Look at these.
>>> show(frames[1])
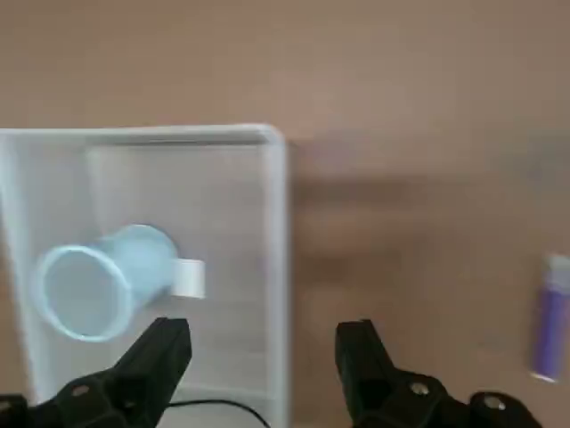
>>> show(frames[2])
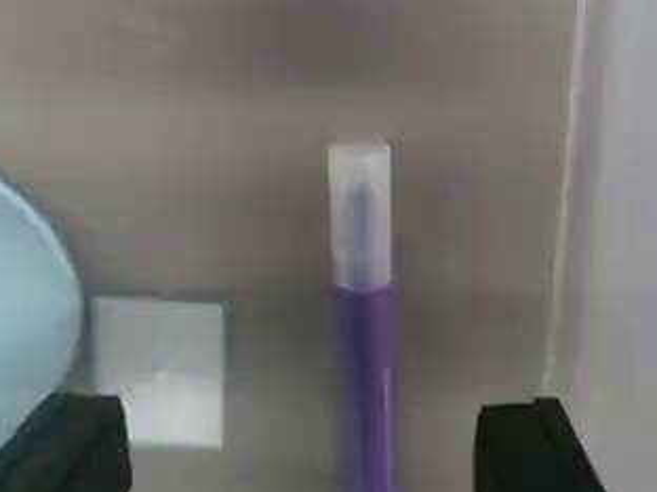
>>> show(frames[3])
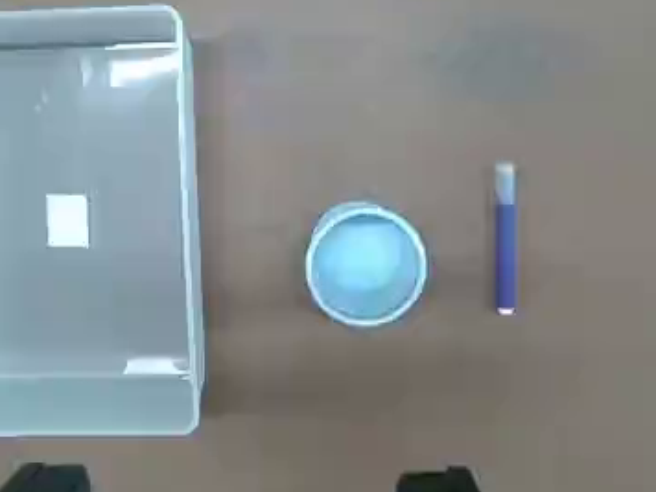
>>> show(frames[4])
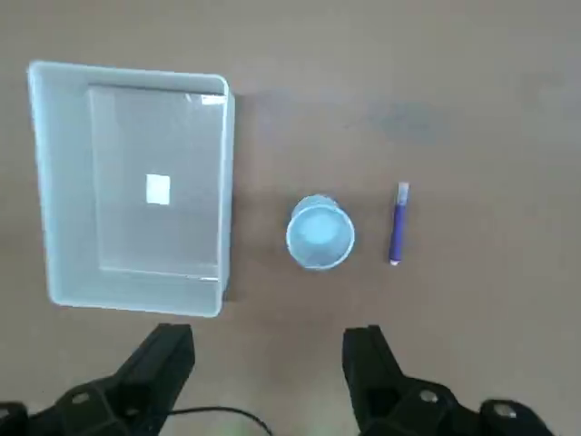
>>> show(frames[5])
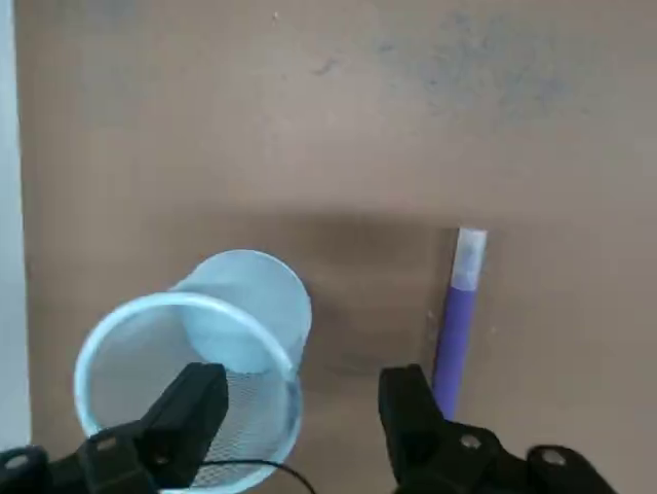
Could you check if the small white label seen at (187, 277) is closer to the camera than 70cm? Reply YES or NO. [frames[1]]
YES.
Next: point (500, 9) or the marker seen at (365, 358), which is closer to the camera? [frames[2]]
Point (500, 9).
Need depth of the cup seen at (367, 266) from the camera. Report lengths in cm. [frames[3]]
60.5cm.
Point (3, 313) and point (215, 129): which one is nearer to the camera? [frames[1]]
Point (215, 129).
